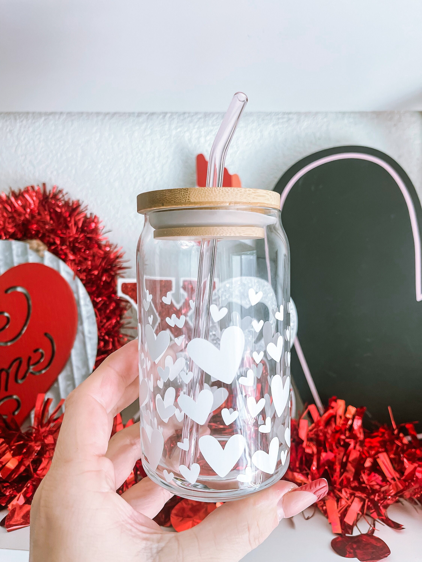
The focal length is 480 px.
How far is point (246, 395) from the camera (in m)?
0.246
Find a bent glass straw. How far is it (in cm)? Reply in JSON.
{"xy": [210, 266], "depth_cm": 24.8}
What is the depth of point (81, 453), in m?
0.248
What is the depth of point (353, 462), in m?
0.340
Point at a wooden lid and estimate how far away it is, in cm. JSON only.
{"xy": [206, 198], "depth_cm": 21.9}
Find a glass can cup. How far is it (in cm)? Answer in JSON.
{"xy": [213, 340], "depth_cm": 23.9}
